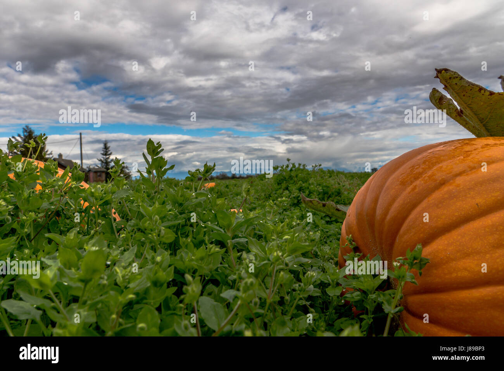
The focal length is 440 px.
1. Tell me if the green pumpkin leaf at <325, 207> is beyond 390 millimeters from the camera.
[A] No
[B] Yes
[B] Yes
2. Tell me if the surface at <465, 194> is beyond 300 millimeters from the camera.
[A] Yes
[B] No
[A] Yes
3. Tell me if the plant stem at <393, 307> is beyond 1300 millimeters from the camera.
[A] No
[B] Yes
[A] No
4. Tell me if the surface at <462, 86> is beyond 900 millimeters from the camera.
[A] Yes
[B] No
[B] No
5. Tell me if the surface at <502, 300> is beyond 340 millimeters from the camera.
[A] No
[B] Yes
[B] Yes
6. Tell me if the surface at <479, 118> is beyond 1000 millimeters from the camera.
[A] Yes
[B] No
[B] No
